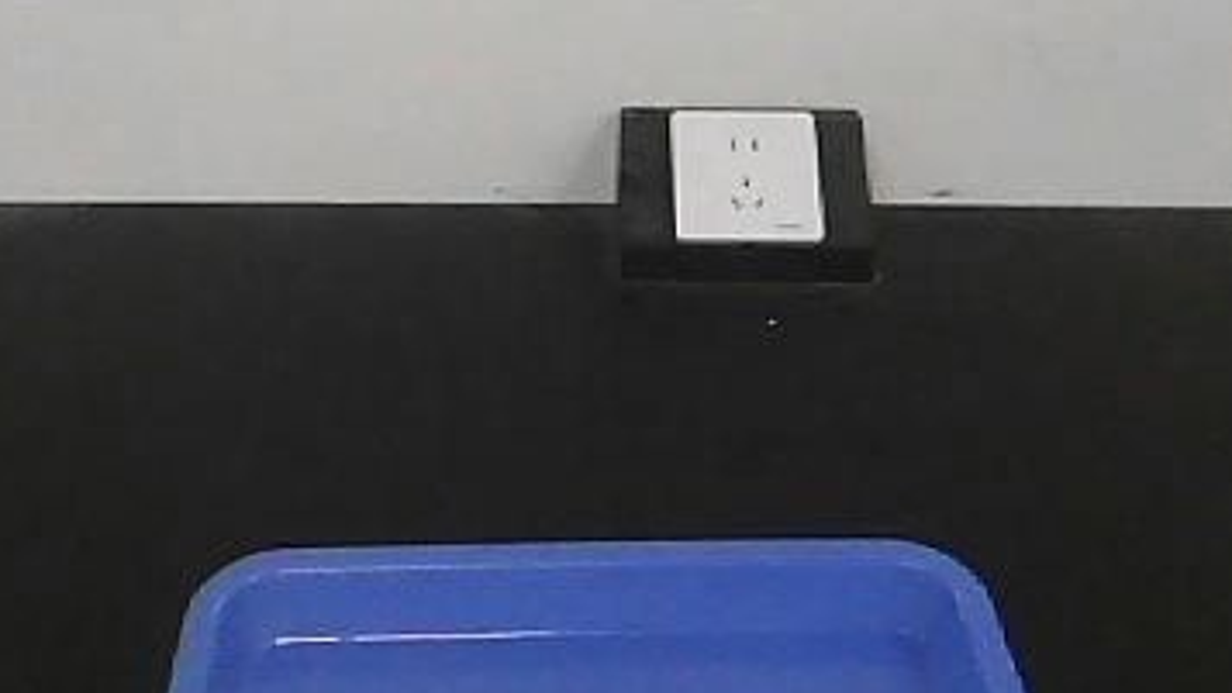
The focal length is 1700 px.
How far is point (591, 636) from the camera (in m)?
0.728
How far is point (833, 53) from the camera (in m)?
1.015
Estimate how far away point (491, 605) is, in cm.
72.2
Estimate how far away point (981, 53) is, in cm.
101.3
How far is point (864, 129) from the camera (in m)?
1.028
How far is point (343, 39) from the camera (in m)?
1.017
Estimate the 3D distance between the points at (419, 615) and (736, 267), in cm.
32.1
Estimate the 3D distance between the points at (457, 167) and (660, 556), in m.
0.377
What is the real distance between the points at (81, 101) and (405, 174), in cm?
20.1
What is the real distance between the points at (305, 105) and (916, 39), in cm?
37.1
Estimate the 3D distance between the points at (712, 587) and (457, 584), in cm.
10.9
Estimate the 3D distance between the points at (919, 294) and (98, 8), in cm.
50.8
